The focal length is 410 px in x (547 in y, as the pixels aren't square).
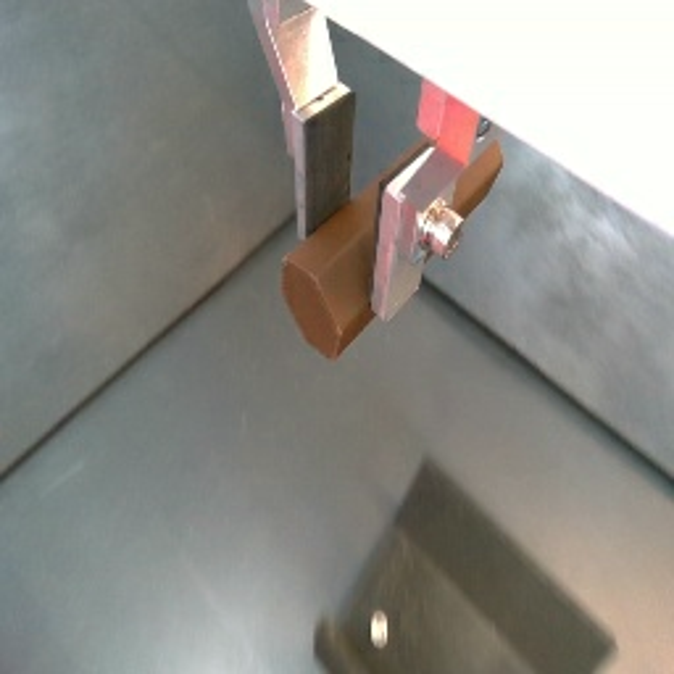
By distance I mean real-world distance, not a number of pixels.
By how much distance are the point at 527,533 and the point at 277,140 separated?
0.314 meters

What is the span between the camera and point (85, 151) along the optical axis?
0.957 feet

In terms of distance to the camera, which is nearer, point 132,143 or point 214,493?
point 214,493

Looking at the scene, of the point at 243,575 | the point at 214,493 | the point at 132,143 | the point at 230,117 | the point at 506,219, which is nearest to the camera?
the point at 243,575

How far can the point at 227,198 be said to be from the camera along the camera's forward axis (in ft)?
1.161

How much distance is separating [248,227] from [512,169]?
0.223 m

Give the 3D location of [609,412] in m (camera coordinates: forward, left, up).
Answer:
(0.299, -0.206, -0.040)

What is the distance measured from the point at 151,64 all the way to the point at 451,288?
0.274 m

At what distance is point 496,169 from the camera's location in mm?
180

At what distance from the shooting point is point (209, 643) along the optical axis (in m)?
0.237

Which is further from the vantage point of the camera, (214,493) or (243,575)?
(214,493)

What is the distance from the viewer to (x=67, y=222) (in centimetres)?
28.7

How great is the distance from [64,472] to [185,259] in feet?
0.476

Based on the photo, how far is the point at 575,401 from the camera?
32.0 centimetres

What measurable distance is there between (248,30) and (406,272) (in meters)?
0.313

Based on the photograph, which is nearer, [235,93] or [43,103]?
[43,103]

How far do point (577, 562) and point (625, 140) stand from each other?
270mm

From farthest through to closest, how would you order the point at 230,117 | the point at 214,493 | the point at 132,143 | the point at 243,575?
the point at 230,117 > the point at 132,143 > the point at 214,493 > the point at 243,575

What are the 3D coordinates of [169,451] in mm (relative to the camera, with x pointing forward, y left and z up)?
(290, 112, -59)

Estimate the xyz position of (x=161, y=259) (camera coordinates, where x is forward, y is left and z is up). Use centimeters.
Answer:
(32.4, 13.2, 4.8)

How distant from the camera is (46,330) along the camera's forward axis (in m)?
0.282

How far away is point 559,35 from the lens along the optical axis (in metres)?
0.062

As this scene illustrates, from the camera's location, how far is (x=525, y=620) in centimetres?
23.1
